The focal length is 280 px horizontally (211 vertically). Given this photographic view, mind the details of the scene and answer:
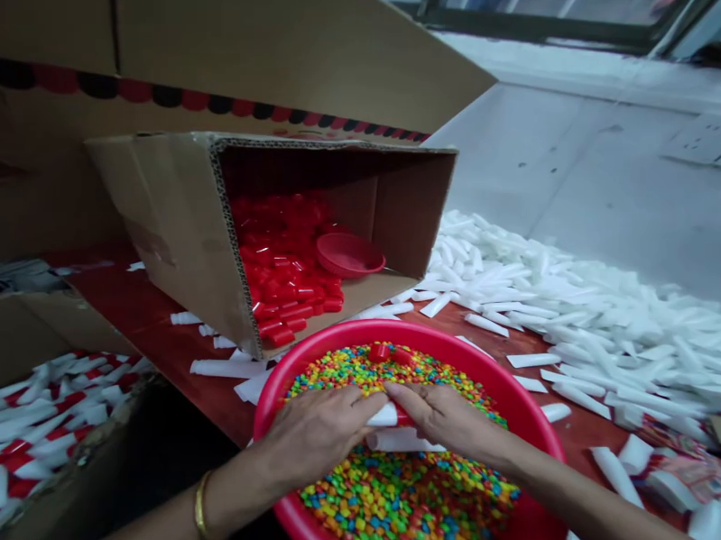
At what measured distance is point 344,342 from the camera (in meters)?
0.399

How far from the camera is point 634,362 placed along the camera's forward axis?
0.605 meters

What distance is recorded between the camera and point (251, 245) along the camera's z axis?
1.445 feet

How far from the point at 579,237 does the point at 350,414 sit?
3.041 ft

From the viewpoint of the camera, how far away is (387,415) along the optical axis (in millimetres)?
241

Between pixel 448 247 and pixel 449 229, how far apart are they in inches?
3.47

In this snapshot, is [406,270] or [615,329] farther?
[615,329]

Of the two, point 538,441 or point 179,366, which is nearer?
point 538,441

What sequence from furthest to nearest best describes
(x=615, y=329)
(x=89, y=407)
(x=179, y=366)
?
(x=615, y=329)
(x=89, y=407)
(x=179, y=366)

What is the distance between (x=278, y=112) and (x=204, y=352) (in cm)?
53.2

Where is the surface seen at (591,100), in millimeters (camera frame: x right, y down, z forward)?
(490, -476, 688)

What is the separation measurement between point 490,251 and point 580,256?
0.843ft

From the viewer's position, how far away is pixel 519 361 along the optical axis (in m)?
0.573

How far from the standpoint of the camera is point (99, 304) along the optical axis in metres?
0.453

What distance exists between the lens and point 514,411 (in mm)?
354

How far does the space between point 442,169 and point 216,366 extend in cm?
52.2

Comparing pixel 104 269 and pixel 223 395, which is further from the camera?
pixel 104 269

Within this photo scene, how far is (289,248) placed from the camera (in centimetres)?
55.9

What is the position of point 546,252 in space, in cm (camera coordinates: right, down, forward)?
(49.9, -5.6, 80.8)

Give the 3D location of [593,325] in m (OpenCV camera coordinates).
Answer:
(0.524, 0.171, 0.660)

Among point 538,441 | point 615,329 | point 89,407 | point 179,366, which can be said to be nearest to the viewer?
point 538,441

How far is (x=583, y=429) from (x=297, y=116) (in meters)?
0.871

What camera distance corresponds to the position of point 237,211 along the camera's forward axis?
1.698ft
